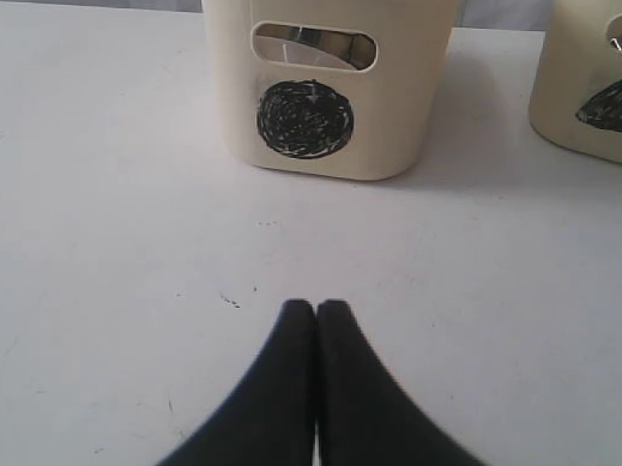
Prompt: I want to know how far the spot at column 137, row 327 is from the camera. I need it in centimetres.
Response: ~32cm.

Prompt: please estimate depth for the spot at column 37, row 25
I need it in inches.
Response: ~25in.

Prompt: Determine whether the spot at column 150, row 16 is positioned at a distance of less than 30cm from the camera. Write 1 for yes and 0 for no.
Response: 0

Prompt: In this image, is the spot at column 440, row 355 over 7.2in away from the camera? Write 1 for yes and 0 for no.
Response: 1

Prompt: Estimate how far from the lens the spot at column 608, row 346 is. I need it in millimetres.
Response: ~326mm.

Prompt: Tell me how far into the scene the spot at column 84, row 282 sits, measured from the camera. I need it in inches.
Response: ~14in.

